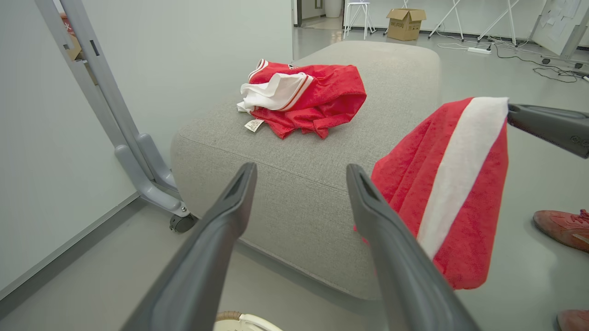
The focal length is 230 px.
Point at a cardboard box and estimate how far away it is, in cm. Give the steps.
Location: (405, 23)
Endpoints: (389, 22), (420, 26)
Span in the image = √((420 - 389)² + (26 - 22)²) = 31 px
True span ≈ 39.5 cm
Depth = focal length × true span / span in the image = 230 × 39.5 / 31 = 293.1 cm
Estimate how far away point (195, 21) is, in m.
0.723
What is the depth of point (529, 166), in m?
0.849
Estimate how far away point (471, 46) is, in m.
2.620
